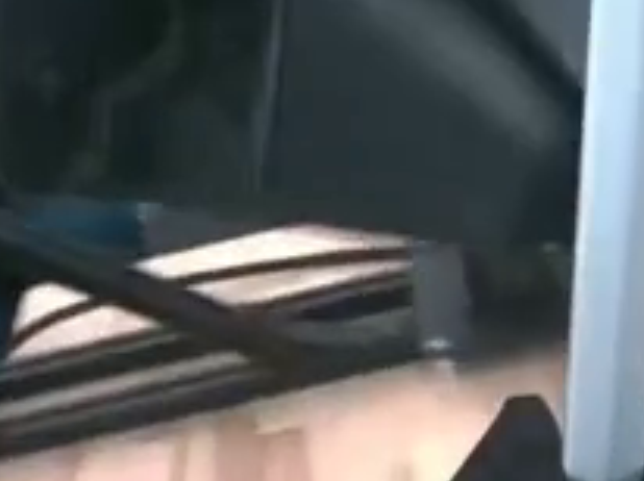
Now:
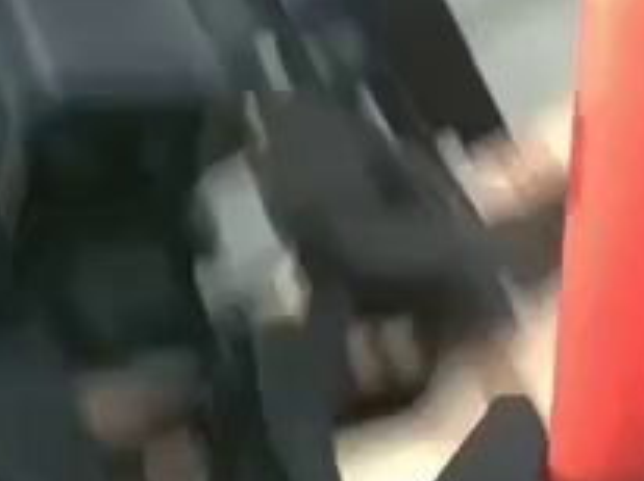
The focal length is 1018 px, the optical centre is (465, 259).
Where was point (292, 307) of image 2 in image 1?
hidden
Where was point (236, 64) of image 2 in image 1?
out of view
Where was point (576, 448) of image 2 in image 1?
moved
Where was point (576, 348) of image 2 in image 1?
moved
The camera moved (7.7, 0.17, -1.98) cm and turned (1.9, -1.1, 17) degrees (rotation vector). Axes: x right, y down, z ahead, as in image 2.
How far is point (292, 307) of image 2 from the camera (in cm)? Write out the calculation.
In image 1: hidden, so can't triangulate
Depth ≈ 22.7 cm
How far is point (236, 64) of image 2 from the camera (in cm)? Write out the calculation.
In image 1: out of view, so can't triangulate
Depth ≈ 21.3 cm
